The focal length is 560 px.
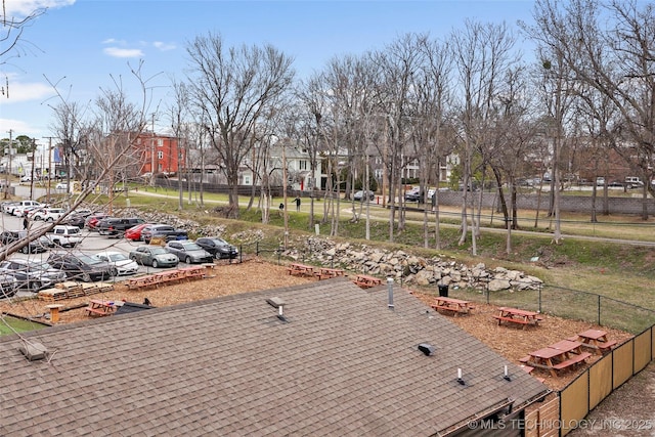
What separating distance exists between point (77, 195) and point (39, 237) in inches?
43.7

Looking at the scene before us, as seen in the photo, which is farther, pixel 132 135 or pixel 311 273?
pixel 311 273

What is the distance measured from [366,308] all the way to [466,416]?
13.3 ft

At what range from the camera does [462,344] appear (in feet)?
42.6

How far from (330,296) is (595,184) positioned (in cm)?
4237

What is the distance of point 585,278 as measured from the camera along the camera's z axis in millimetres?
28516

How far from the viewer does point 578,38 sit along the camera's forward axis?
24.2m

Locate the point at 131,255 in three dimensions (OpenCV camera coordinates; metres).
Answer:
(-12.18, 2.29, 34.66)

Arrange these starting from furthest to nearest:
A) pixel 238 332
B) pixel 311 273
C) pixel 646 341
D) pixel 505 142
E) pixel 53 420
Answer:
1. pixel 505 142
2. pixel 311 273
3. pixel 646 341
4. pixel 238 332
5. pixel 53 420

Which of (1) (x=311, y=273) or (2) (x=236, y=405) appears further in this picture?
(1) (x=311, y=273)

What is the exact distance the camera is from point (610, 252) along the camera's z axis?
117ft

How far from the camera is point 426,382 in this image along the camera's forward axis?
1084 centimetres

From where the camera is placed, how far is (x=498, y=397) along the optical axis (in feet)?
36.3

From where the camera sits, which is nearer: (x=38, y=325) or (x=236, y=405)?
(x=236, y=405)

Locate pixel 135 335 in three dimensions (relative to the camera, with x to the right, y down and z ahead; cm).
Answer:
(-352, 214, 1023)

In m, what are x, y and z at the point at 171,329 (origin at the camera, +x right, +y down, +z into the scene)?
(-3.01, 2.13, 10.75)

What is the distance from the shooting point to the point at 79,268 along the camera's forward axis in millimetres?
8461

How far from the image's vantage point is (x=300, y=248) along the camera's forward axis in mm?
40781

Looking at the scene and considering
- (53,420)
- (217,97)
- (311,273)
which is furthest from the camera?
(217,97)

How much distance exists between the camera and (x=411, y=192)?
76000mm

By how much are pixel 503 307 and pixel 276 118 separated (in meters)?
38.1

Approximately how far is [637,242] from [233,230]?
99.9 ft

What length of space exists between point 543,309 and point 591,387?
10428 millimetres
